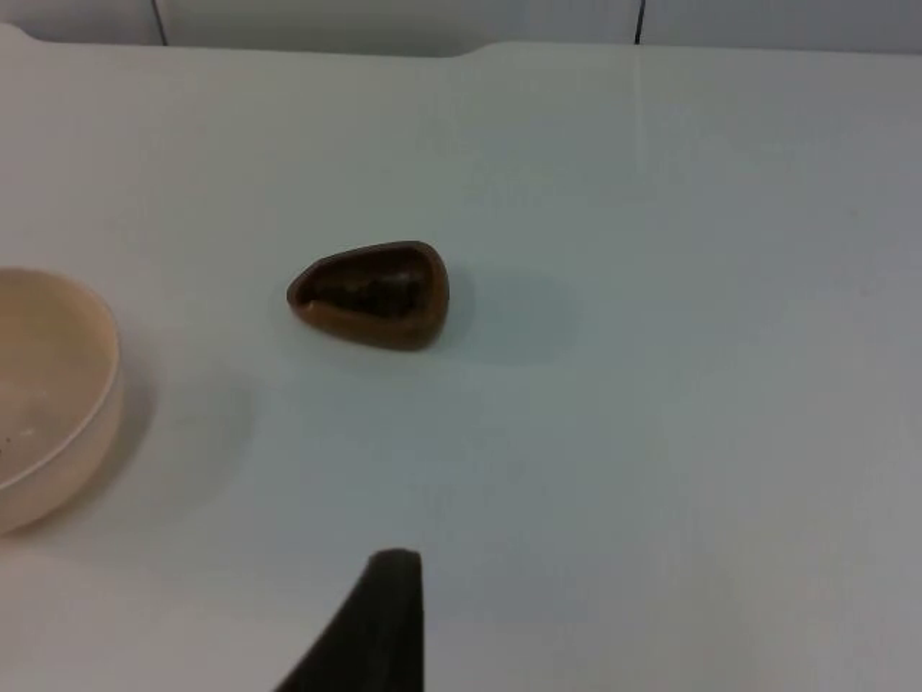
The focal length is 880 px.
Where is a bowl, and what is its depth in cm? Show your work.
Location: (59, 335)
Opposite edges: (61, 276), (61, 503)
Size in pixels = 503 − 276 = 227 px
Actual size ≈ 11.5 cm
Depth = focal length × actual size ÷ size in pixels = 880 × 11.5 ÷ 227 = 44.6 cm
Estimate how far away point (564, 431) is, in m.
0.470
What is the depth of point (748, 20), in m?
0.705
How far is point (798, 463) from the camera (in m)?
0.456
